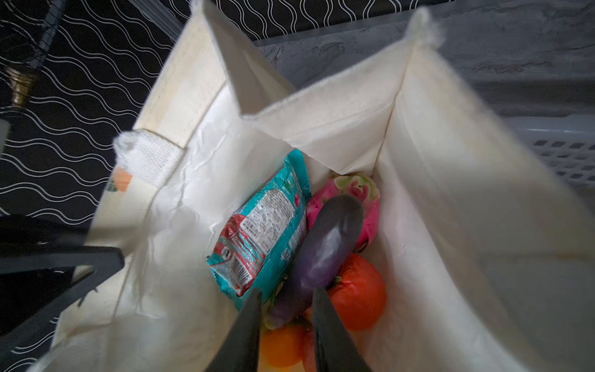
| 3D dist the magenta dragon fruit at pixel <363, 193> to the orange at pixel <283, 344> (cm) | 19.5 |
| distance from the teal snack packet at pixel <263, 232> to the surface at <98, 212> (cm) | 13.9 |
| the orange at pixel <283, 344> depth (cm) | 25.0 |
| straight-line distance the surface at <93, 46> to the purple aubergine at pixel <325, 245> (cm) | 61.2 |
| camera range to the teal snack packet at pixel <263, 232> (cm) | 22.7 |
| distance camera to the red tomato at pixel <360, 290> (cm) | 20.8 |
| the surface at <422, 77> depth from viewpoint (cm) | 7.3 |
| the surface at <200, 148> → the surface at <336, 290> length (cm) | 18.5 |
